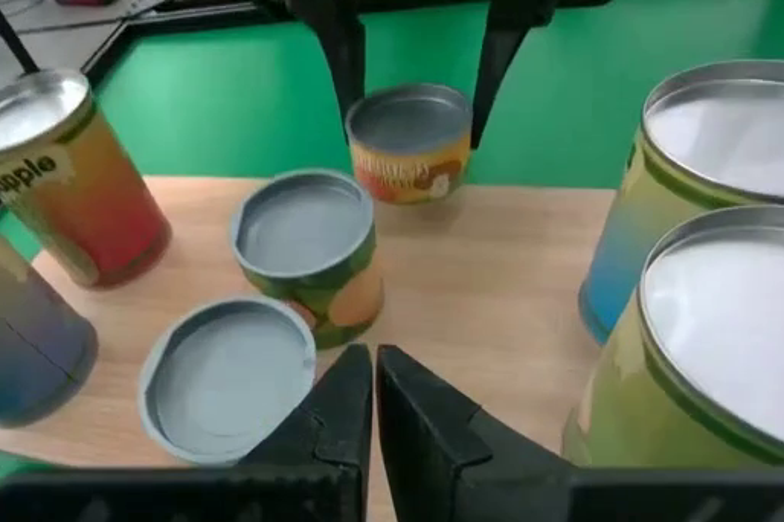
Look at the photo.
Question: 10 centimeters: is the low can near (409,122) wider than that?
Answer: no

